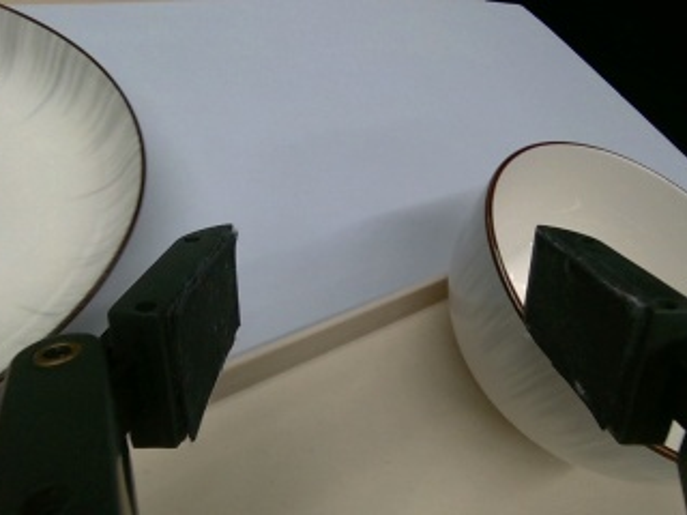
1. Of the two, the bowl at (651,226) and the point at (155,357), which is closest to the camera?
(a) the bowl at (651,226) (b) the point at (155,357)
(b)
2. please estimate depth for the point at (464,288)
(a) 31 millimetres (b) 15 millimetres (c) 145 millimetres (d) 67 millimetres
(c)
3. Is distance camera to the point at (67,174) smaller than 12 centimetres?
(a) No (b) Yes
(a)
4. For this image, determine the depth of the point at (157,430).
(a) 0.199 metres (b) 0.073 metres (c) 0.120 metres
(b)
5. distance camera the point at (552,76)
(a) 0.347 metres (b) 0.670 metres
(a)
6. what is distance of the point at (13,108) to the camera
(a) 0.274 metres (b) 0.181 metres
(b)
